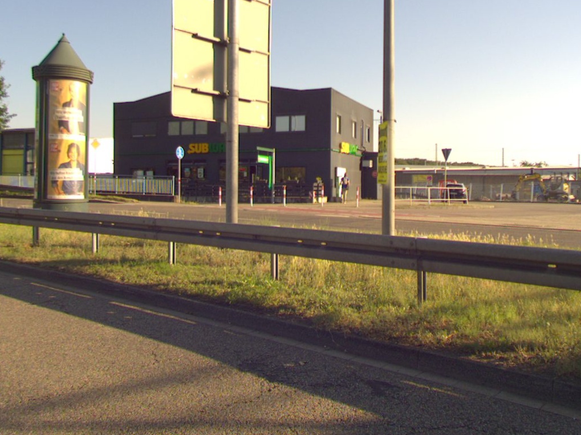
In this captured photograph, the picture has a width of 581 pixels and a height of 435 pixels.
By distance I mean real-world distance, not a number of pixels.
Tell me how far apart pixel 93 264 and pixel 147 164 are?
3547 centimetres

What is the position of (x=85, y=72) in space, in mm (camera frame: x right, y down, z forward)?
(-6114, -4200, 16863)

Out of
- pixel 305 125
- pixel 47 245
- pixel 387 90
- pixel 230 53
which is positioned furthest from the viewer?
pixel 305 125

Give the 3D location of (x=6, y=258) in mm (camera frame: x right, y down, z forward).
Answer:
(-4653, 646, 9538)

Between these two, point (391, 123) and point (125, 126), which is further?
point (125, 126)

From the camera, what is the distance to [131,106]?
43.3m

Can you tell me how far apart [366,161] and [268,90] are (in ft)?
108

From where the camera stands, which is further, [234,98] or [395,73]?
[234,98]

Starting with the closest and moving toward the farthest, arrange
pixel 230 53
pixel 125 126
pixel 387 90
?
pixel 387 90 → pixel 230 53 → pixel 125 126

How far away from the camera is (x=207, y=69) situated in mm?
10290

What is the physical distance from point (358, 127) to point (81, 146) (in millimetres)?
28977

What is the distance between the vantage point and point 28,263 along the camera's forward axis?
908cm

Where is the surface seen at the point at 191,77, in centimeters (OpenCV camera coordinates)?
(-176, -243, 1003)

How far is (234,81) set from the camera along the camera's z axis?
1038cm

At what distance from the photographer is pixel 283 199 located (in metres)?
35.1

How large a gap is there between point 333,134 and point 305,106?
263cm

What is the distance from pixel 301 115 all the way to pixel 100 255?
29.5 metres

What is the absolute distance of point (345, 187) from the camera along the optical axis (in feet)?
114

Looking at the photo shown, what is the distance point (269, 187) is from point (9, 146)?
3230 cm

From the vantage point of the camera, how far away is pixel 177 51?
977cm

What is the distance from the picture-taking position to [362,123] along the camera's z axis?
43.4 meters

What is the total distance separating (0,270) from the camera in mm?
9132

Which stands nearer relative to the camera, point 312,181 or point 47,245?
point 47,245
